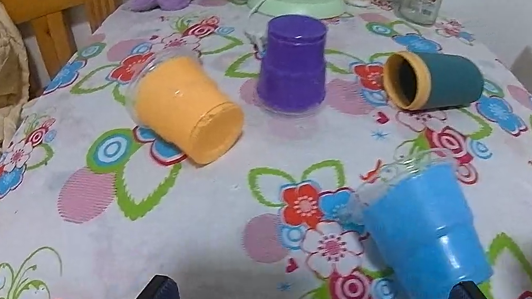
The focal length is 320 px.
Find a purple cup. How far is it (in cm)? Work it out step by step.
Location: (291, 64)
Edges: (260, 60), (325, 68)
Size in the image = sqrt((325 - 260)^2 + (68 - 60)^2) = 65 px
Actual size ≈ 5.9 cm
Depth = focal length * actual size / size in the image = 320 * 5.9 / 65 = 29.0 cm
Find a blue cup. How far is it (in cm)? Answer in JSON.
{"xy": [423, 233], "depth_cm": 16.2}
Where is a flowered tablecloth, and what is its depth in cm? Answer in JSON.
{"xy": [213, 239], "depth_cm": 21.0}
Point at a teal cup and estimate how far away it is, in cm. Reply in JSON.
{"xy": [434, 80], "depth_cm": 29.3}
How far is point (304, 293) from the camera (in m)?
0.193
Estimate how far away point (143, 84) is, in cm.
21.8
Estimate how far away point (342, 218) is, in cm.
23.2
